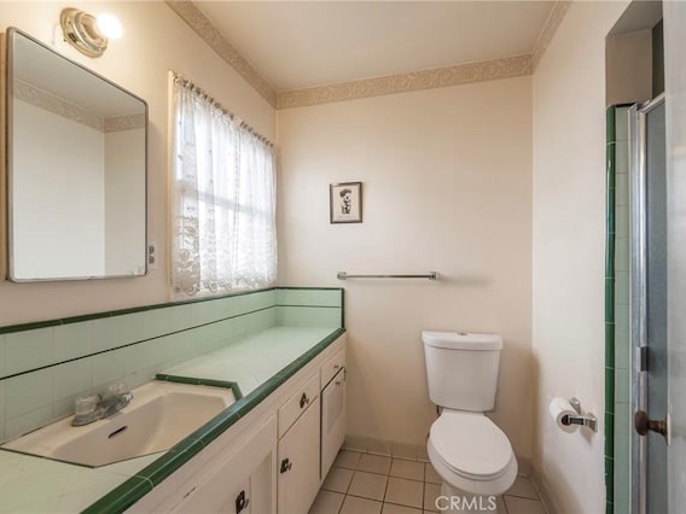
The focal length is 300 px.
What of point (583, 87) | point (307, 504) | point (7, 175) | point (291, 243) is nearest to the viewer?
point (7, 175)

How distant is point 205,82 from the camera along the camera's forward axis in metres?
1.55

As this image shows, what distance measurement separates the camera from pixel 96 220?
40.7 inches

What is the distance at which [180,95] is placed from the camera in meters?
1.35

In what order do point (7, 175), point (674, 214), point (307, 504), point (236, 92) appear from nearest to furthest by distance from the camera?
1. point (674, 214)
2. point (7, 175)
3. point (307, 504)
4. point (236, 92)

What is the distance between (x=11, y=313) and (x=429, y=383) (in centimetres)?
183

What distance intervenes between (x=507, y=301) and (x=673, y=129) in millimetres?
1659

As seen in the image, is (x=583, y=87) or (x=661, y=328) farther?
(x=583, y=87)

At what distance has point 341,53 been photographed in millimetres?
1771

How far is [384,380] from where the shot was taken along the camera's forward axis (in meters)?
1.98

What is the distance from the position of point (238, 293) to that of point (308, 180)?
0.93 metres

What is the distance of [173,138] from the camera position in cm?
131

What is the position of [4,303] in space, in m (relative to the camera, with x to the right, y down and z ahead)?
(-0.90, 0.12, 0.80)

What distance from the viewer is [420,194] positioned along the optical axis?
6.30 feet

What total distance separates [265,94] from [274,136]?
27 cm

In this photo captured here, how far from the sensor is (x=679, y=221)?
30cm

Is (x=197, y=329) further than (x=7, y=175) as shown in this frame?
Yes

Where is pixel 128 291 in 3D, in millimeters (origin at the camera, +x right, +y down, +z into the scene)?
(-812, 131, 1138)

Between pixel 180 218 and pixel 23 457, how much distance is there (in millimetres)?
902

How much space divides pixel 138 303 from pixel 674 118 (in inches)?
57.9

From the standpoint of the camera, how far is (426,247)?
191cm

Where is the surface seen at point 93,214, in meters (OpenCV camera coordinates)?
(-0.85, -0.15, 1.03)
